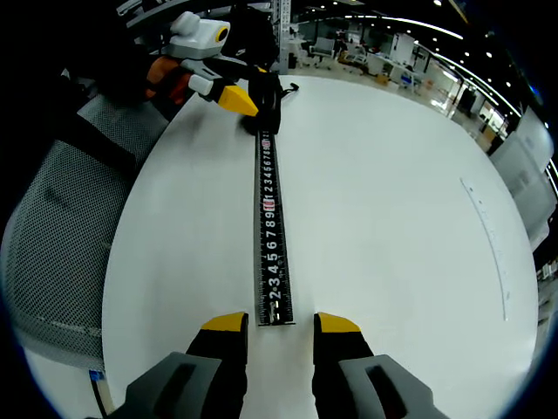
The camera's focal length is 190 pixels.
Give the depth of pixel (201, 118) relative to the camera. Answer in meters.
Roughly 0.270 m
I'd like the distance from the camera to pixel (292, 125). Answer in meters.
Roughly 0.250 m
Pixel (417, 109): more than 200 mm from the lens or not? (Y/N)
Y
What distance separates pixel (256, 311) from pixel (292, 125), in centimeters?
Roughly 24.8 cm
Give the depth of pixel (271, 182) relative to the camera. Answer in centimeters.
Roughly 18.8 cm
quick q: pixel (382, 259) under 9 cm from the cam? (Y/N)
N
